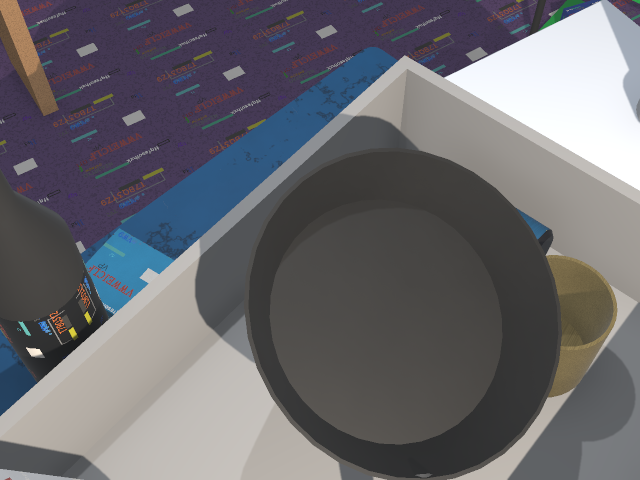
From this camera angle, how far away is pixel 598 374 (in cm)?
73.0

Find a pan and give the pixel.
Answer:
(402, 315)

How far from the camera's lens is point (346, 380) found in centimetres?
61.1

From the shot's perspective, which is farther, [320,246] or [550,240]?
[550,240]

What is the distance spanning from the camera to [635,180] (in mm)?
851

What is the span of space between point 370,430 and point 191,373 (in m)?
0.20

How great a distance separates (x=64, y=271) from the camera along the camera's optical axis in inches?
22.94

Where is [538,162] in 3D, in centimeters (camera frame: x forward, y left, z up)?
(73.5, -19.0, 6.7)

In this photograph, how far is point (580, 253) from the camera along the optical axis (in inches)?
30.64

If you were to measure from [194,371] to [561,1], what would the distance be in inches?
71.31

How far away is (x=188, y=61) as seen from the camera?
6.882 feet

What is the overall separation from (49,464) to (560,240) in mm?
485

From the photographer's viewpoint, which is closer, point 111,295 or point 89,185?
point 111,295

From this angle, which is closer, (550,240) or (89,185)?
(550,240)

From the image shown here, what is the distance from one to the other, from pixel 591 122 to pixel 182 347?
48.9cm

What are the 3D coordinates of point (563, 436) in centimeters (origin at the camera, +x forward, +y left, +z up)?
(69.9, -20.1, -16.2)

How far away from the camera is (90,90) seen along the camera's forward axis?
6.709 ft

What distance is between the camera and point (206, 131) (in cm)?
197.1
